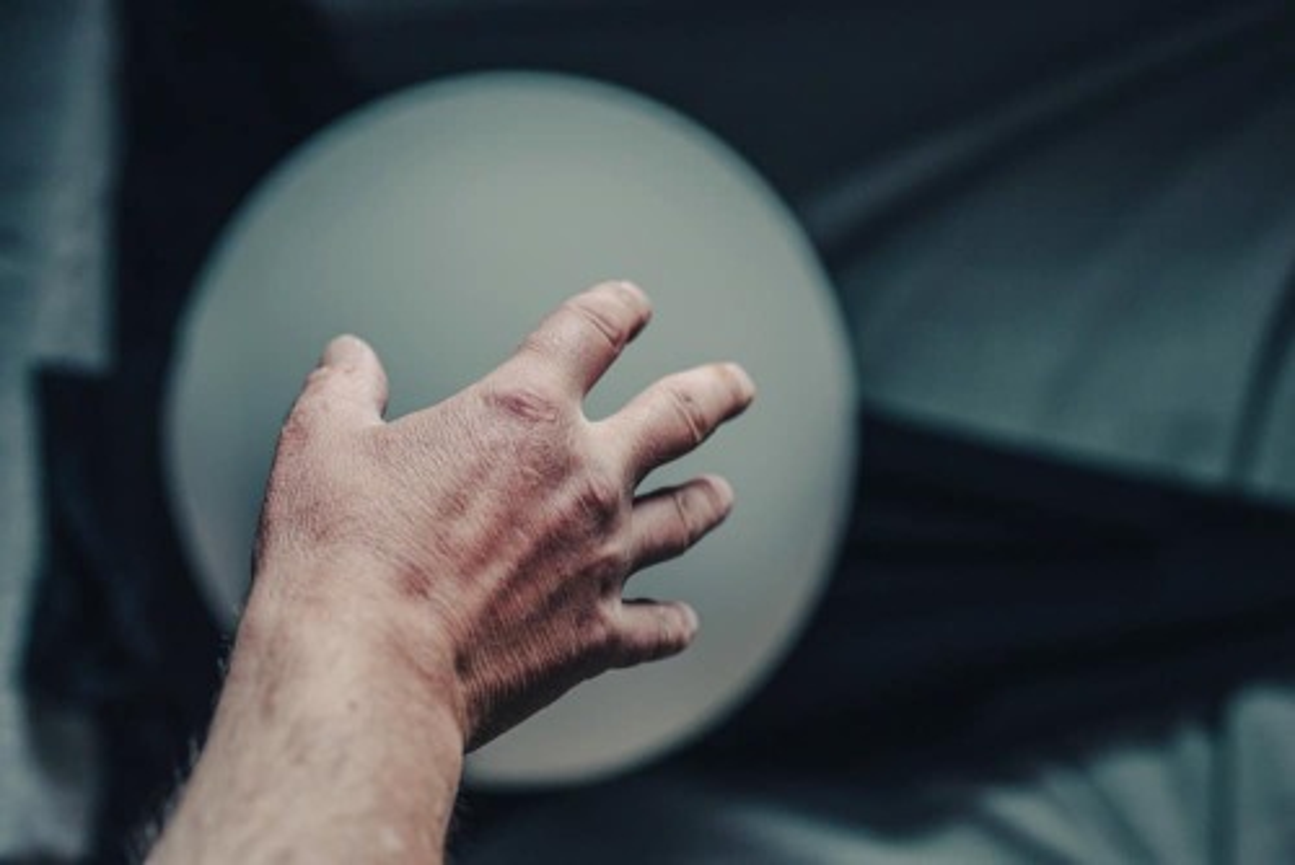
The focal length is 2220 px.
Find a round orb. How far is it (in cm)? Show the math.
Position in the image: (462, 301)
Endpoints: (265, 182), (835, 550)
Span in pixels = sqrt((835 - 265)**2 + (550 - 182)**2) = 678 px
True span ~ 29.0 cm
Distance = focal length * true span / span in pixels = 2220 * 29.0 / 678 = 95.0 cm
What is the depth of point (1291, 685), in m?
1.169
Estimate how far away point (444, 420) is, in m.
0.828
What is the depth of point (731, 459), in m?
0.943
